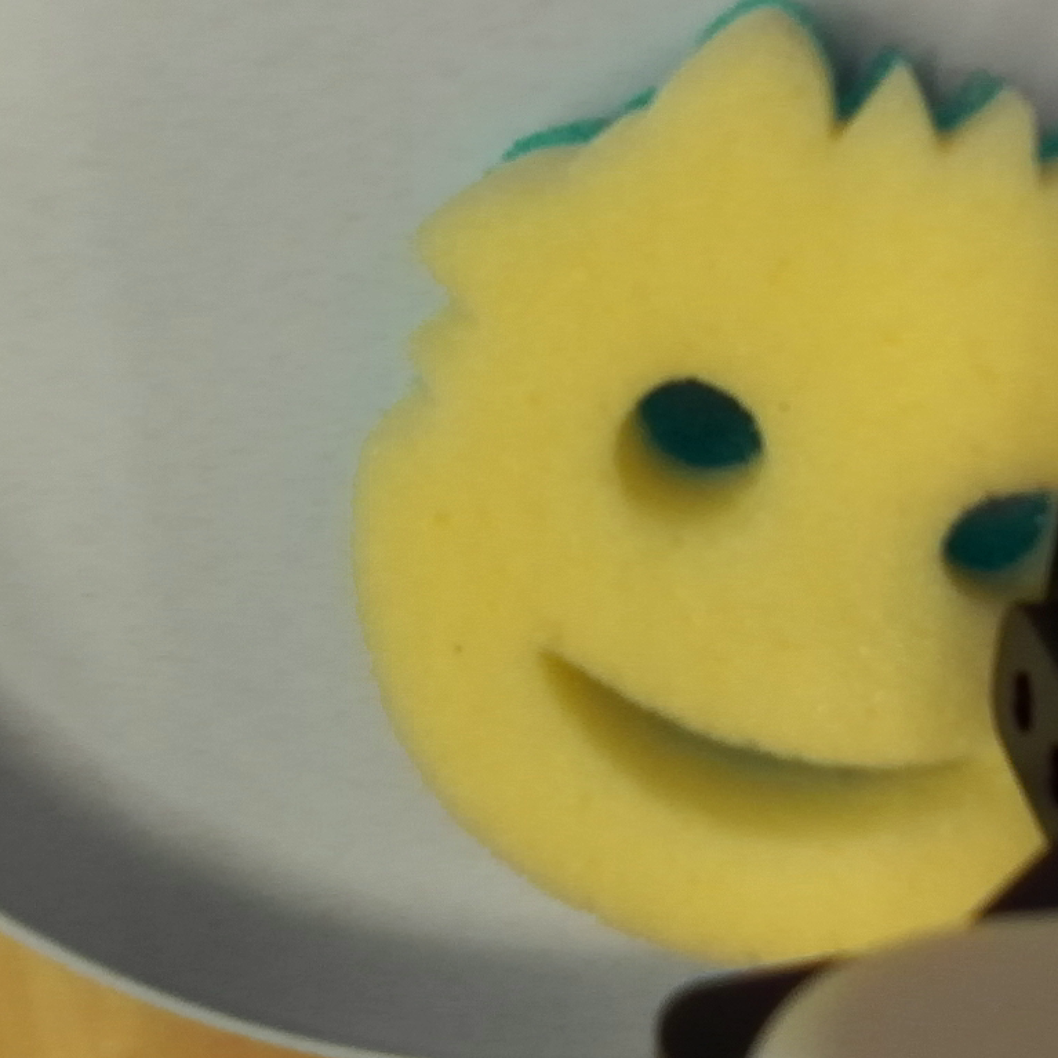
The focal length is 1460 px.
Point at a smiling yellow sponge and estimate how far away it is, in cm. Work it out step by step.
Location: (836, 323)
Edges: (512, 866), (1021, 101)
Size in the image = sqrt((1021 - 512)^2 + (866 - 101)^2) = 919 px
True size: about 10.0 cm
Depth = focal length * true size / size in the image = 1460 * 10.0 / 919 = 15.9 cm
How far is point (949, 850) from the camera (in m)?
0.168
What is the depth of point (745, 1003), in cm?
10.2
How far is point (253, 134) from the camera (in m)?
0.170
